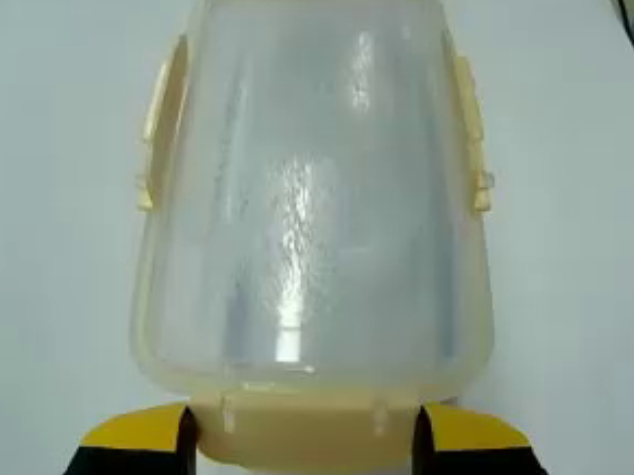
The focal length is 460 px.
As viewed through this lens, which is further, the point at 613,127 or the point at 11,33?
the point at 11,33

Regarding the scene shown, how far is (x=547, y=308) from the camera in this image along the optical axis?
20.8 cm

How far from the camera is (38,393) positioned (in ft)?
0.747

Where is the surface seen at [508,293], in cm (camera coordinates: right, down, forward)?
(9.4, 2.9, 21.4)

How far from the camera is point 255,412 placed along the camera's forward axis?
113mm

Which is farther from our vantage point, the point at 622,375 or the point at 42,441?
the point at 42,441

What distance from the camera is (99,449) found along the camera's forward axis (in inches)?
3.29

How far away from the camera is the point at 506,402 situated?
19.6 centimetres

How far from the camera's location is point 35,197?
278mm

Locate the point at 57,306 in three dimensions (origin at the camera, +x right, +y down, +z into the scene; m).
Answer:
(-0.156, 0.045, 0.246)

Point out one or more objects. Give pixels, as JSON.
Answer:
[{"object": "clear plastic food container", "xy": [314, 188]}]

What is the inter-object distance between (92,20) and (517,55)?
34.7 cm

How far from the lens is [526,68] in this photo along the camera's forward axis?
0.849 ft

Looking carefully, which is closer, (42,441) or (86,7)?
(42,441)

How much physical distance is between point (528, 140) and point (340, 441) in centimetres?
20.3

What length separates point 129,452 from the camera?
85mm

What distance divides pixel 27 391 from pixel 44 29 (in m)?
0.325

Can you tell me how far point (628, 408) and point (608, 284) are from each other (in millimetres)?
67
